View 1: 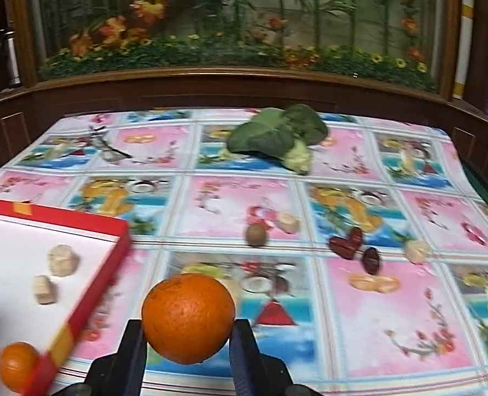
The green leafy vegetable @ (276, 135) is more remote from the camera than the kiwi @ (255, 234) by 0.13 meters.
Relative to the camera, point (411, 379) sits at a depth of 0.19 meters.
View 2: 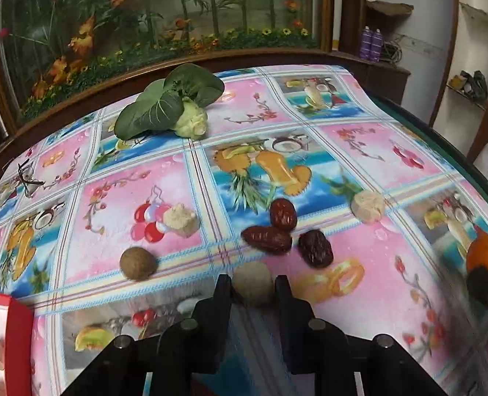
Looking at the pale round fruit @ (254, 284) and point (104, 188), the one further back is point (104, 188).
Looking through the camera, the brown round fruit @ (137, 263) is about 0.12 meters away.
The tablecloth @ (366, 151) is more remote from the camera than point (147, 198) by 0.04 meters.
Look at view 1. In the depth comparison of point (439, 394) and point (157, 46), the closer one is point (439, 394).
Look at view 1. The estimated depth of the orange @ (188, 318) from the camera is 0.10 meters.
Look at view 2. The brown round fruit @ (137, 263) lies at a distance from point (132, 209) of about 0.07 meters.
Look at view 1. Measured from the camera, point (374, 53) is 1.20 meters away.
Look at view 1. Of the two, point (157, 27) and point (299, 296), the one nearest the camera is point (299, 296).
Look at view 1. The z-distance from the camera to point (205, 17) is 1.14 meters.
